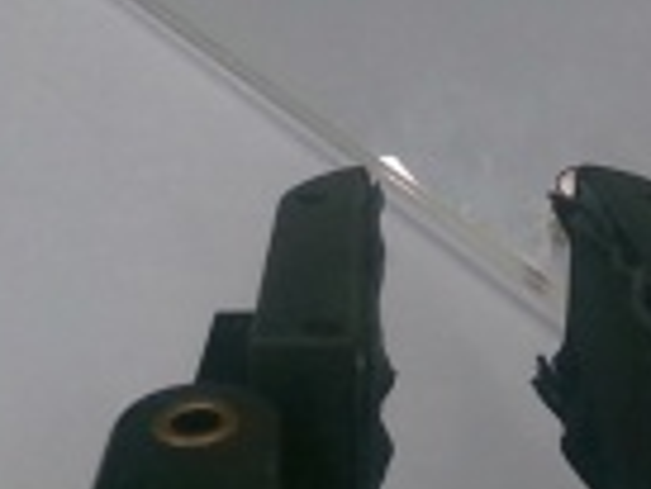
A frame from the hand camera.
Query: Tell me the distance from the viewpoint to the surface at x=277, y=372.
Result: 7.5 centimetres
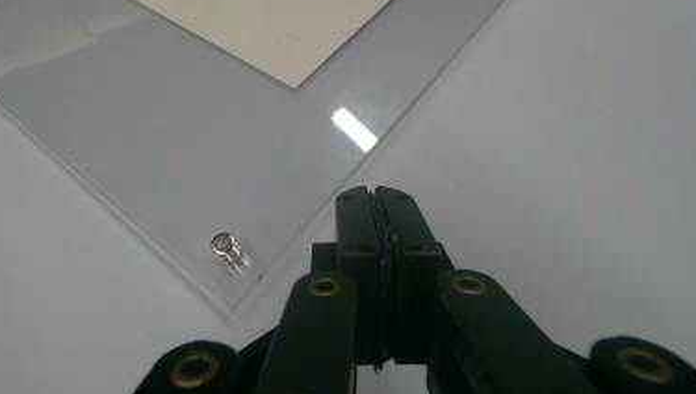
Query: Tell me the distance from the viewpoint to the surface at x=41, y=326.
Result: 13.8 centimetres
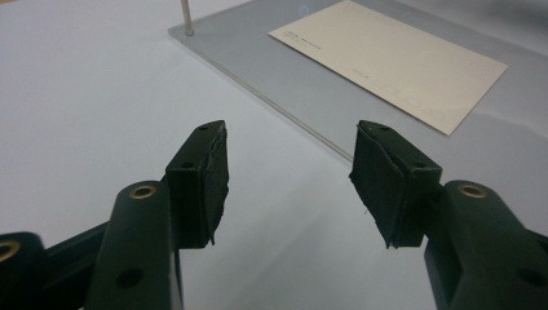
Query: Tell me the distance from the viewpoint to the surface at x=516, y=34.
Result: 30.7 centimetres
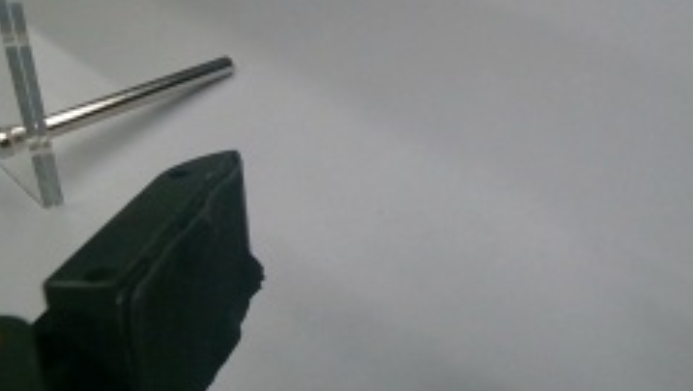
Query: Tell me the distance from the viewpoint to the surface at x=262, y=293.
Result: 15.4 centimetres
